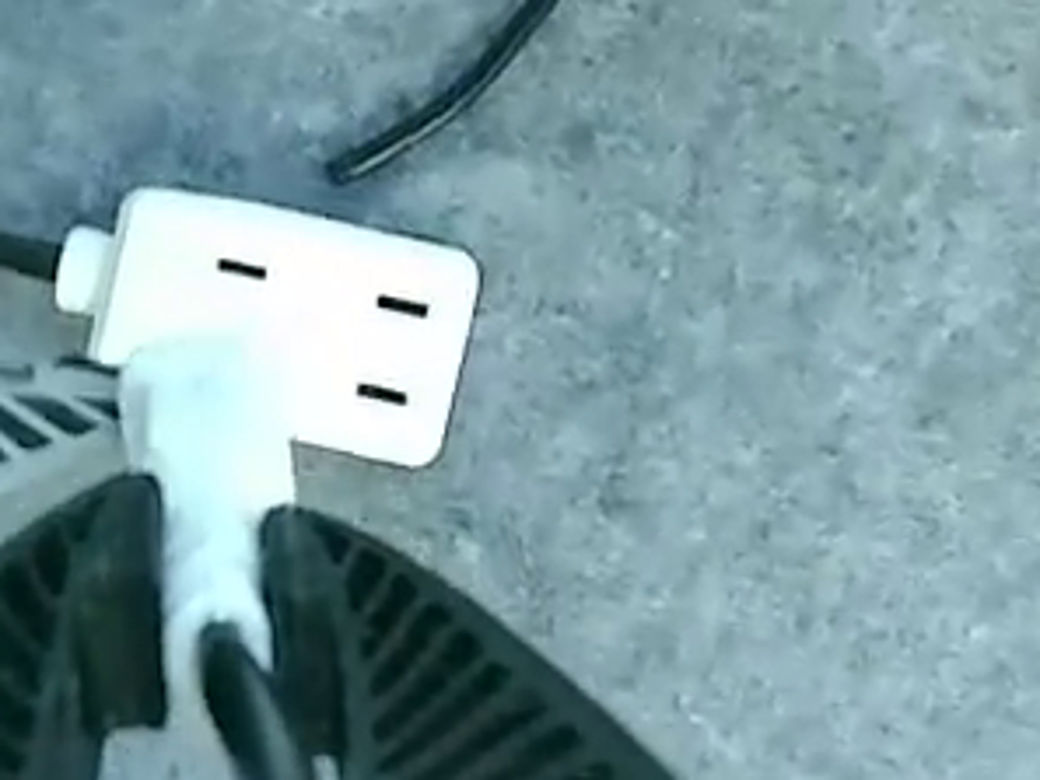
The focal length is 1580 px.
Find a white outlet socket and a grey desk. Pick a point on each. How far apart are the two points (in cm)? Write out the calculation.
White outlet socket: at (316, 316), depth ~ 22.0 cm
Grey desk: at (929, 568), depth ~ 23.6 cm
Gap in the image plane ~ 9.9 cm
Depth gap = 23.6 - 22.0 = 1.6 cm
Distance = sqrt(gap in the image plane**2 + depth gap**2) = sqrt(9.9**2 + 1.6**2) = 10.0 cm
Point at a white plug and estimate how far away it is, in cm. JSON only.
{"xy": [187, 463], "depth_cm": 14.1}
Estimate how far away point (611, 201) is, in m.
0.236
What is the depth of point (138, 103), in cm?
23.8
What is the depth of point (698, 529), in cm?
23.7
